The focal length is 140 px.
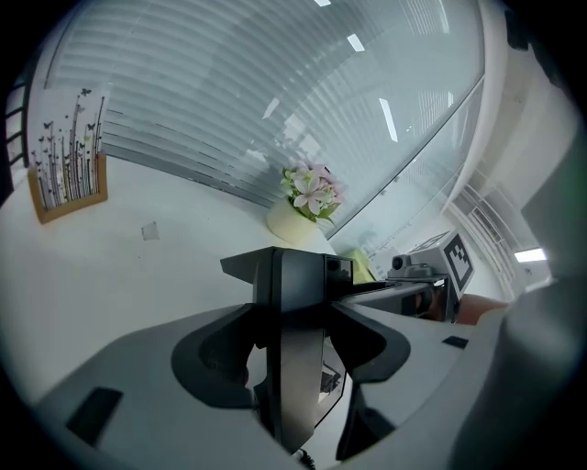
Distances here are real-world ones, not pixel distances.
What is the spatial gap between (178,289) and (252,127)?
0.327 meters

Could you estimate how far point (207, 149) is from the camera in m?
0.241

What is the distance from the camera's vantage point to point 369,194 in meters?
0.594

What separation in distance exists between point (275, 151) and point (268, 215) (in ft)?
0.533

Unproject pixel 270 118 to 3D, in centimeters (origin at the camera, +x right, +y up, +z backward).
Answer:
(-5.1, 25.9, -24.8)

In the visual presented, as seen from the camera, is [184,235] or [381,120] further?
[381,120]

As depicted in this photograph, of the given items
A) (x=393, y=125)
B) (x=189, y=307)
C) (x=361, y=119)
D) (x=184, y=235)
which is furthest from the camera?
(x=393, y=125)

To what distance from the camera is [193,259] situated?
166mm

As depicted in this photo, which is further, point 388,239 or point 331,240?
point 388,239

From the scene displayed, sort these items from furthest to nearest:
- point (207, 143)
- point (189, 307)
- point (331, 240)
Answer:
point (331, 240)
point (207, 143)
point (189, 307)

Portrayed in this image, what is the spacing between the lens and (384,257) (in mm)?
841

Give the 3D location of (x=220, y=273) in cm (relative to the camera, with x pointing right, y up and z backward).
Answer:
(-10.6, -5.3, -18.4)

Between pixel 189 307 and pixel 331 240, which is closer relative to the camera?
pixel 189 307

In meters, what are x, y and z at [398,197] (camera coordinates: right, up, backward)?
(0.660, 0.243, -0.729)

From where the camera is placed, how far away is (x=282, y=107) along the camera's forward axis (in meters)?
0.238

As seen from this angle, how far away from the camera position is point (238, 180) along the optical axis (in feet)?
1.080

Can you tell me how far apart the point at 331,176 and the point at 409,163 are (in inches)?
21.49

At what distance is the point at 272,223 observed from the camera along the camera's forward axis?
33.7 cm

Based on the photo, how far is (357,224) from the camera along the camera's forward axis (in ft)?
2.495

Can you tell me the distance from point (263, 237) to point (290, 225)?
7.0cm

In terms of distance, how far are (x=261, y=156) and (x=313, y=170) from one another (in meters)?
0.134

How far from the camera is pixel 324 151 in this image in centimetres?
36.2

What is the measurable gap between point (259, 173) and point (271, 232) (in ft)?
0.529
